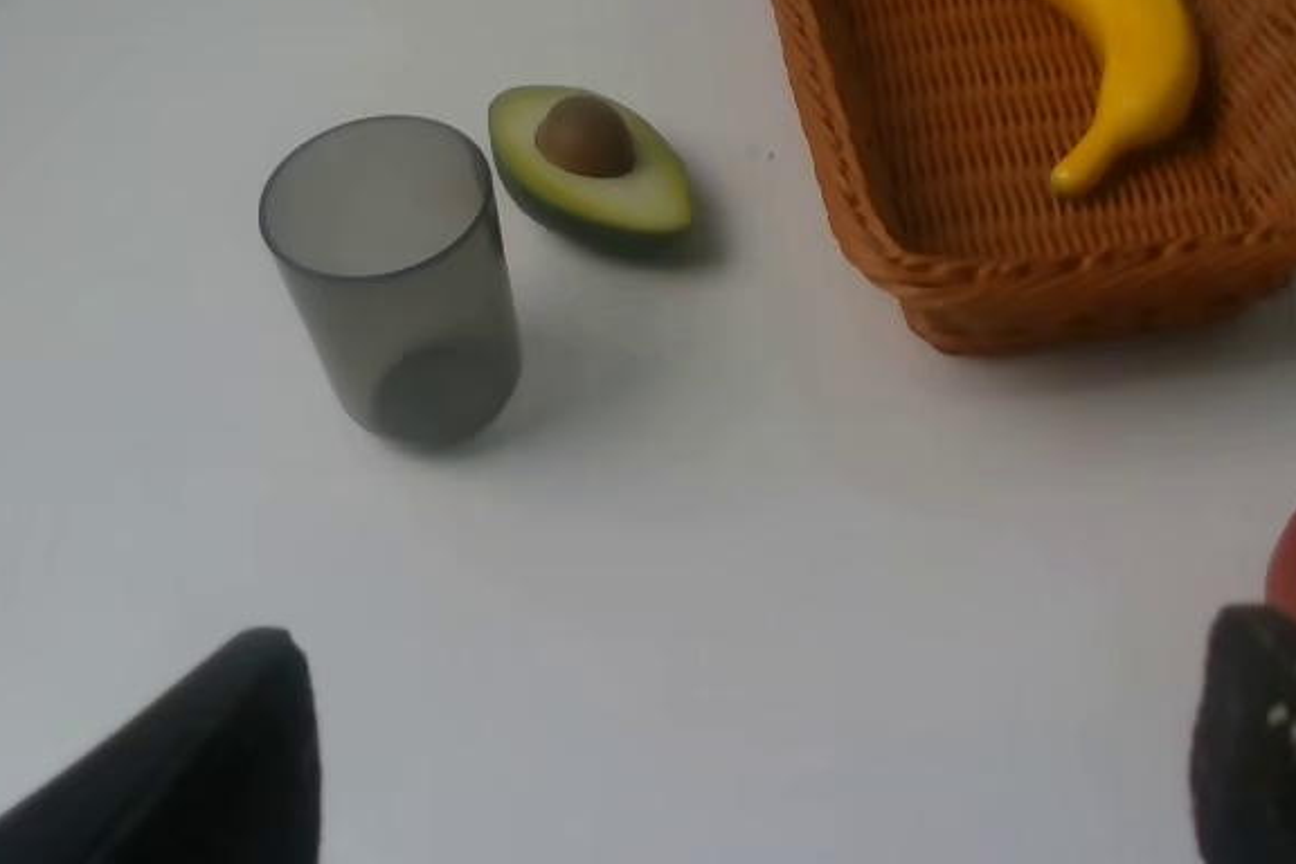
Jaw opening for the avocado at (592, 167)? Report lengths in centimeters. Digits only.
5.2

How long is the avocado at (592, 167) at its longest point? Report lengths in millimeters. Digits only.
84

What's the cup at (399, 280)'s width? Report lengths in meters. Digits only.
0.067

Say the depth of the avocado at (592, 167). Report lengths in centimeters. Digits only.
50.9

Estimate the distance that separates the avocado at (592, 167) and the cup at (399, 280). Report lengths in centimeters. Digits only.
13.1

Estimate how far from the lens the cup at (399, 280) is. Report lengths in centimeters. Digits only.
39.5

